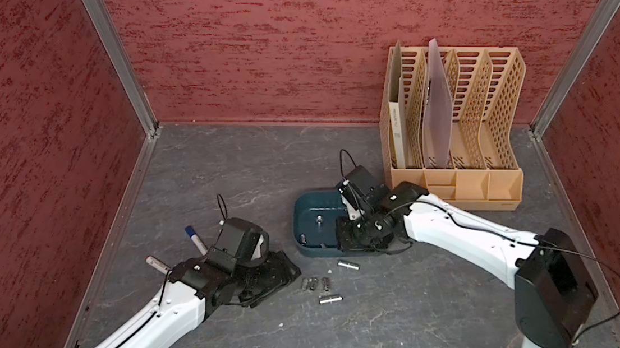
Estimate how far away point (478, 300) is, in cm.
89.8
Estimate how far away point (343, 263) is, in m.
0.938
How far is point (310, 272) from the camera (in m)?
0.936
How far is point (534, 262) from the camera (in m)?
0.479
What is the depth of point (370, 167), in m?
1.143
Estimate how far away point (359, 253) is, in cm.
77.1
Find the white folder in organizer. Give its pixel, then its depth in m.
(395, 116), 0.885 m
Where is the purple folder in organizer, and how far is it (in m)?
(436, 156), 1.153 m
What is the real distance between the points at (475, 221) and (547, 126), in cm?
84.6
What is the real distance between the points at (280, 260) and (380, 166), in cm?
47.7
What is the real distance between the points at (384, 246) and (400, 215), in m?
0.206
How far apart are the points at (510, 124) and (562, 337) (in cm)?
69.7
